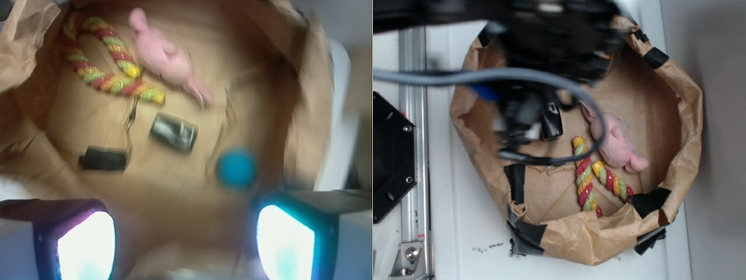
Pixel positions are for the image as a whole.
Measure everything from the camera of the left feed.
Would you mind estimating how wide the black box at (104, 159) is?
2.4 centimetres
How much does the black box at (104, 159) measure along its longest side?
5.4 centimetres
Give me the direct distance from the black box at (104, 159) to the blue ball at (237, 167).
14.7 centimetres
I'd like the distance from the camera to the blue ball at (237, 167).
18.8 centimetres
